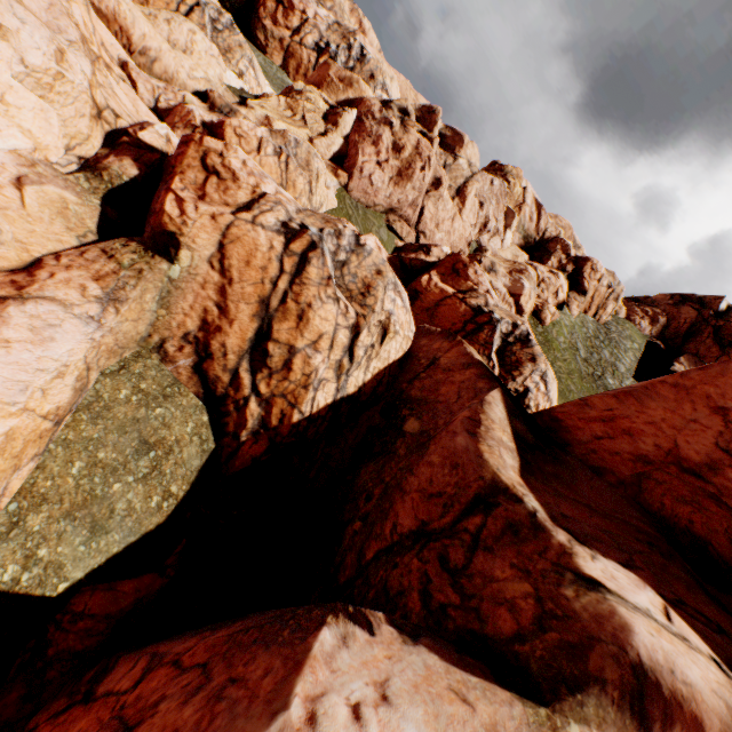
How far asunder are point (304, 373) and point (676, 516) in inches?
576

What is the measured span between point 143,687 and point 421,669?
4623mm

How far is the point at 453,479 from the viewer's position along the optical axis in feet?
35.4

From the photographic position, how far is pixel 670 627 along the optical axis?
285 inches

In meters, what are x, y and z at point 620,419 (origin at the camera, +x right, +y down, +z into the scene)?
(11.39, 2.38, 16.38)

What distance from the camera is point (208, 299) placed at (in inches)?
485

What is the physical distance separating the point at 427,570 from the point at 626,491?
11.2 m

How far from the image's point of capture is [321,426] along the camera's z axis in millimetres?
13922

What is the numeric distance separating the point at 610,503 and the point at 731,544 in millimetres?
4526

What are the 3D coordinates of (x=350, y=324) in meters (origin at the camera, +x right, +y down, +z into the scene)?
(-0.59, -1.60, 14.04)

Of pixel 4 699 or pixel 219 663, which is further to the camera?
pixel 4 699

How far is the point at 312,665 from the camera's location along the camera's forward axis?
5180 millimetres

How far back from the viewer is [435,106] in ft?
93.6

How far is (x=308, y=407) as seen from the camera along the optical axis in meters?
13.0

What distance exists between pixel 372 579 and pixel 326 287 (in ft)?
31.0

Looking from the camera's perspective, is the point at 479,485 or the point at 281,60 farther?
the point at 281,60

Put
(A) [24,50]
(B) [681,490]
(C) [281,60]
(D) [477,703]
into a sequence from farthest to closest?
(C) [281,60] > (B) [681,490] > (A) [24,50] > (D) [477,703]

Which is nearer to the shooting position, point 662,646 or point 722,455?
point 662,646

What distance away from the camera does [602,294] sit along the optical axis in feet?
149

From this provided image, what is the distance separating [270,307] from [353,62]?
80.4m

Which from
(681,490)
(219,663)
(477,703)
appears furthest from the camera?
(681,490)

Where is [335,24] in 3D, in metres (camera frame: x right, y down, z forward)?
(-5.71, -64.36, 69.00)

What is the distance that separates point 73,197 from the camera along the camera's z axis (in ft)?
38.1
